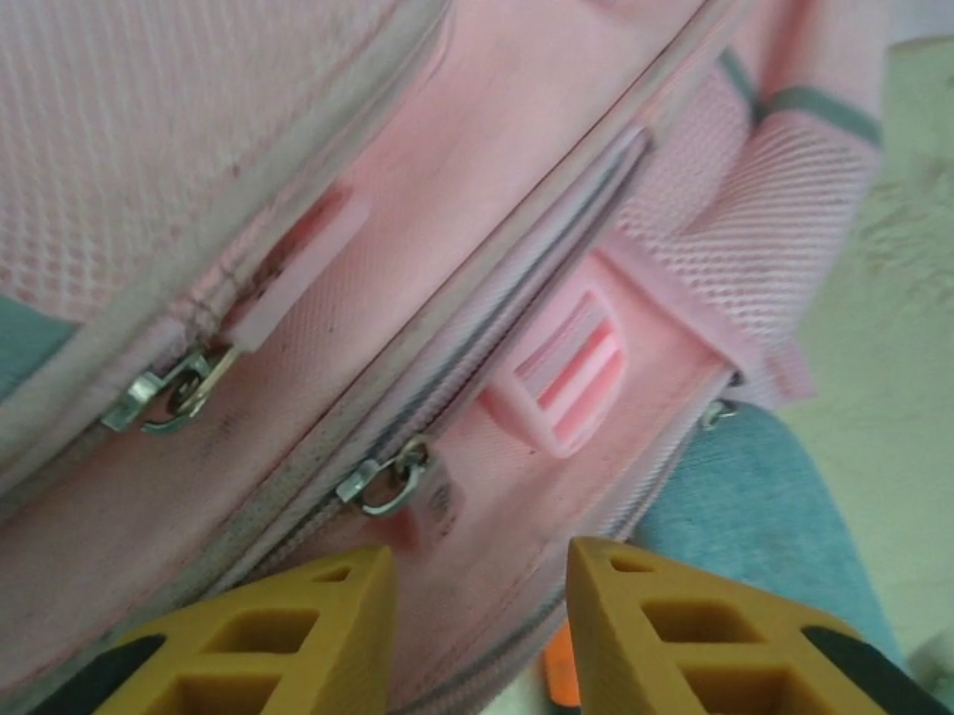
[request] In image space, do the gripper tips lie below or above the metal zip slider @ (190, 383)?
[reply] below
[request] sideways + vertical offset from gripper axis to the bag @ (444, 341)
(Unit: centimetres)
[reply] 0.5 centimetres left and 3.1 centimetres up
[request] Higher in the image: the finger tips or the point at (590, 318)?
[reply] the point at (590, 318)
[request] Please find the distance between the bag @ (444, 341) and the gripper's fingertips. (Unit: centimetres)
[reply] 3.7 centimetres
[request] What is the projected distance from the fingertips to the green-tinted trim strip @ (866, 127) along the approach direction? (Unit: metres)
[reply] 0.110 metres
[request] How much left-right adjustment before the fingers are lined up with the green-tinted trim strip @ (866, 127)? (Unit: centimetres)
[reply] 11.3 centimetres right
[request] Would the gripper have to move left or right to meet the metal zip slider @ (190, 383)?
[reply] left
